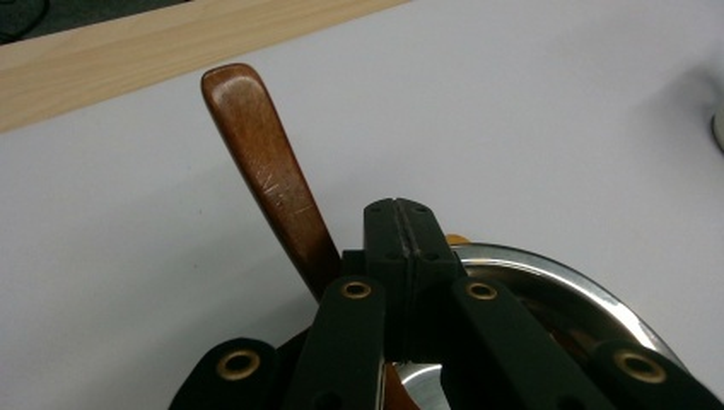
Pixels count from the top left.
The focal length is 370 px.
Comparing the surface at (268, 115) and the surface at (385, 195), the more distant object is the surface at (385, 195).
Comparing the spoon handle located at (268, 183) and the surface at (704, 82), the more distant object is the surface at (704, 82).
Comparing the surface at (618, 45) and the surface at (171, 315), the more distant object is the surface at (618, 45).
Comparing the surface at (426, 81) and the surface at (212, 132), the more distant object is the surface at (426, 81).
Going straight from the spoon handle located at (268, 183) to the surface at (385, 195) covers 120 millimeters.
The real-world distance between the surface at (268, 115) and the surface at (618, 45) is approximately 345 millimeters.
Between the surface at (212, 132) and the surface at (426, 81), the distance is 135 millimeters.
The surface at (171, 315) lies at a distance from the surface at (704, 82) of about 408 millimeters.
